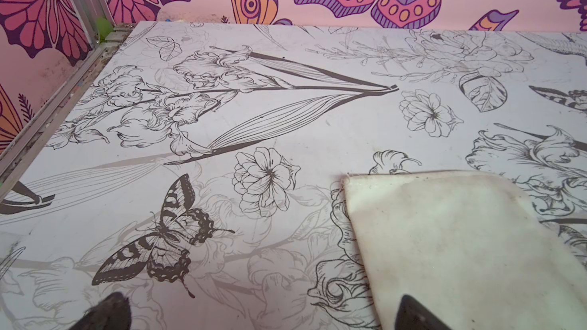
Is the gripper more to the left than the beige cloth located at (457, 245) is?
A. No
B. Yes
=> B
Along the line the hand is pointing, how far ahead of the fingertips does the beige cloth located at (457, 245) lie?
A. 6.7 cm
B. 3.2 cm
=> A
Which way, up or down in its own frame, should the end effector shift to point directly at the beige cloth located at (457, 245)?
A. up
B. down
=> B
